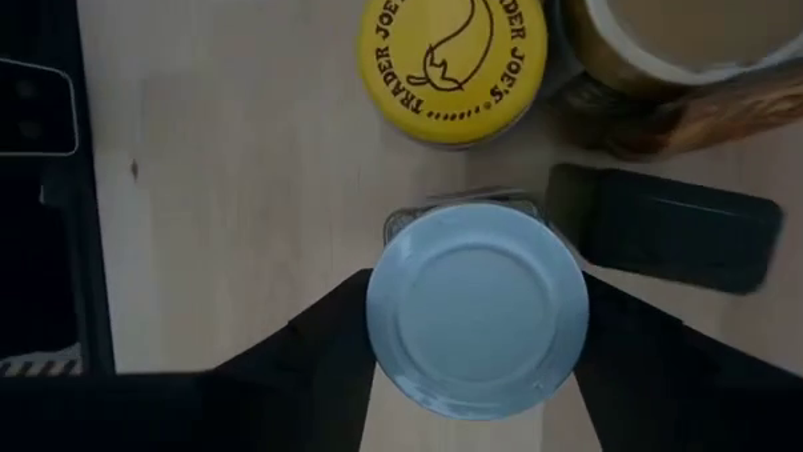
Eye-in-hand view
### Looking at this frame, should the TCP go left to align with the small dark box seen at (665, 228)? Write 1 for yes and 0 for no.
0

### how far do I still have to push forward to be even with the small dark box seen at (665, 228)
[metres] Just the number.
0.028

